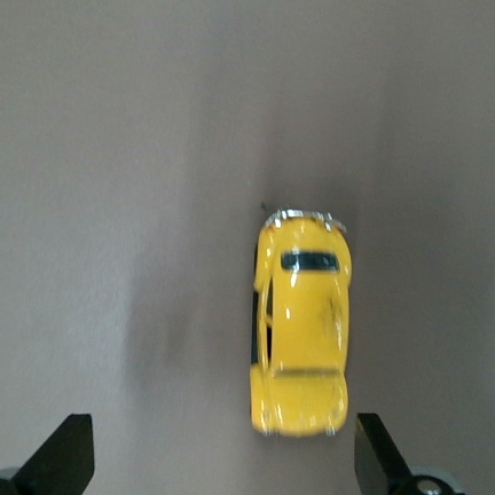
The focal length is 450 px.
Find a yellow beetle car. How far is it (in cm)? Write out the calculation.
Location: (299, 398)
Edge pixels: (297, 436), (303, 211)
Apparent size = sqrt((303 - 297)^2 + (436 - 211)^2) = 225 px
Real size: about 10.4 cm
Distance = focal length * real size / apparent size = 450 * 10.4 / 225 = 20.8 cm
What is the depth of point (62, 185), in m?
0.221
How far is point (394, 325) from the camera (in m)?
0.239
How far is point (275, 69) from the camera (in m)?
0.229
